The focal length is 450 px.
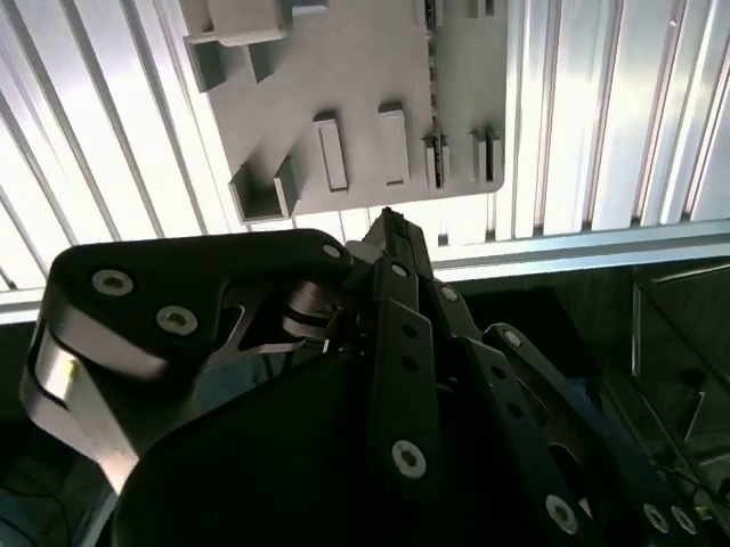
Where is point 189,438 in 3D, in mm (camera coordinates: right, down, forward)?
(-24, 23, 62)

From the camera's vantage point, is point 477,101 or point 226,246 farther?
point 477,101

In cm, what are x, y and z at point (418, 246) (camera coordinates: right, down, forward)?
(1.9, -0.8, 15.5)

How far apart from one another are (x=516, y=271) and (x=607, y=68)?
169mm

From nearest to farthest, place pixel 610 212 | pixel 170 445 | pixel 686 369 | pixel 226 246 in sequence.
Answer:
pixel 170 445 < pixel 226 246 < pixel 610 212 < pixel 686 369

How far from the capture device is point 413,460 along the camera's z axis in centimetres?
6.7

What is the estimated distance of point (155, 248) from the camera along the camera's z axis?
88 millimetres

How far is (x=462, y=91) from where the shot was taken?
0.314m

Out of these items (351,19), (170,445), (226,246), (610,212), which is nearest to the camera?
(170,445)

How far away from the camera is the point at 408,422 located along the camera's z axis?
0.239 ft

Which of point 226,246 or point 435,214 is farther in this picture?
point 435,214

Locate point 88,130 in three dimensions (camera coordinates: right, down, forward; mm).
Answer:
(-210, -106, 340)

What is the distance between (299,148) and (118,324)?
0.938 ft

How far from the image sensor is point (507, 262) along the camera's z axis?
1.288ft

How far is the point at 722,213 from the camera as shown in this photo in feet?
1.187

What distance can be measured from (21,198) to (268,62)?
244 mm

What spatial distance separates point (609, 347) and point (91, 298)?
162.1cm

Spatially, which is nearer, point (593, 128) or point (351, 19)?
point (351, 19)

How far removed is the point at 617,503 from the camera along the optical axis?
0.278 feet

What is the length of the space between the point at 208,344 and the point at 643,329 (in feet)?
5.094

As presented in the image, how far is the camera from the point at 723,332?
1304mm

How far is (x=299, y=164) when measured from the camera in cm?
34.5

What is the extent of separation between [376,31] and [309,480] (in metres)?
0.298
